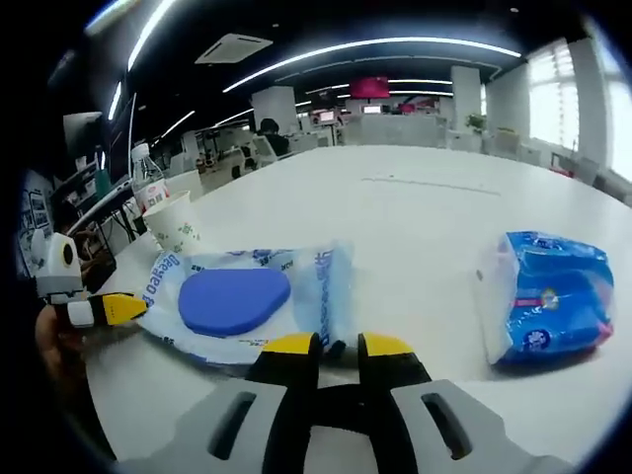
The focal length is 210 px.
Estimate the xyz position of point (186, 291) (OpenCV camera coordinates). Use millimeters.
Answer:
(-139, 47, 155)

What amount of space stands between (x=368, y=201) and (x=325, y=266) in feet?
0.587

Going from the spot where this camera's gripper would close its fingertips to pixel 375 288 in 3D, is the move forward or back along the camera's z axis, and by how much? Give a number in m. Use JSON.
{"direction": "forward", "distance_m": 0.038}

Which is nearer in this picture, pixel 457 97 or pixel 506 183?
pixel 506 183

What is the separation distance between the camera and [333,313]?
125mm

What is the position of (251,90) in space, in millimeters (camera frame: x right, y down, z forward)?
(-2044, -3634, 3795)

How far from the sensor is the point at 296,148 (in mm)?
2660

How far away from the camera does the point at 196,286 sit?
16.0 centimetres

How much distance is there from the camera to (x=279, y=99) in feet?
13.234

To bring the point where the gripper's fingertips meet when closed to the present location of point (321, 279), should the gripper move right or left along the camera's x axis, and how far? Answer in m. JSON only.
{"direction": "left", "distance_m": 0.022}

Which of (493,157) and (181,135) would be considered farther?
(181,135)

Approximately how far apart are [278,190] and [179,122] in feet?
18.511

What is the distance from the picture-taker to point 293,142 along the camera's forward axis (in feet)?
8.418

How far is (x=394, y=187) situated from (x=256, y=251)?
27.4 centimetres

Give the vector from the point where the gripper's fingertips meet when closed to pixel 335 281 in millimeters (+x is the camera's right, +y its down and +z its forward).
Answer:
(-12, -26, 23)

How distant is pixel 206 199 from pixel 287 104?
4.898 metres

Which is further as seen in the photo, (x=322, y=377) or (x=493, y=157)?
(x=493, y=157)

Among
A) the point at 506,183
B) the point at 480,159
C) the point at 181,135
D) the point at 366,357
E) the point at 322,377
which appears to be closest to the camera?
the point at 366,357

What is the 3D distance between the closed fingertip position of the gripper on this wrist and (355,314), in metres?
0.018

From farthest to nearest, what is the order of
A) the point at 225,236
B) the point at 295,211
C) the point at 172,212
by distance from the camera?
the point at 295,211, the point at 225,236, the point at 172,212

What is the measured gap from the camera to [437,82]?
12.389ft

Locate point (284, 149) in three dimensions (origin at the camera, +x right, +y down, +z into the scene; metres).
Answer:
(-0.695, -1.241, 2.607)

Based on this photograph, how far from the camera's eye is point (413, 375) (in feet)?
0.215

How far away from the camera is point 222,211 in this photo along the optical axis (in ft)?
1.222

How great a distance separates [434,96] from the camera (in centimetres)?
403.6

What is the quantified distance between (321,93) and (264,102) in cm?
187.3

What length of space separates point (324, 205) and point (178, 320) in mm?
257
